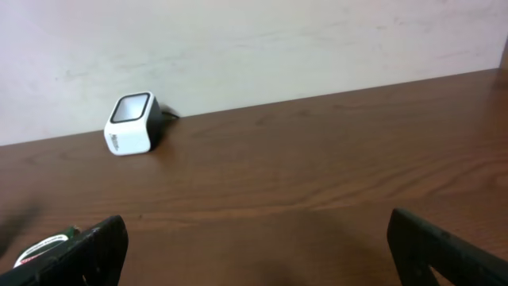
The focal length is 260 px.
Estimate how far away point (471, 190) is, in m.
0.295
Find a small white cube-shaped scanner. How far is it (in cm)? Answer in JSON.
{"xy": [132, 129], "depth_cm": 47.5}
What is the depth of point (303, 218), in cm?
30.3
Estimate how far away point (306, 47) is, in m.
0.543
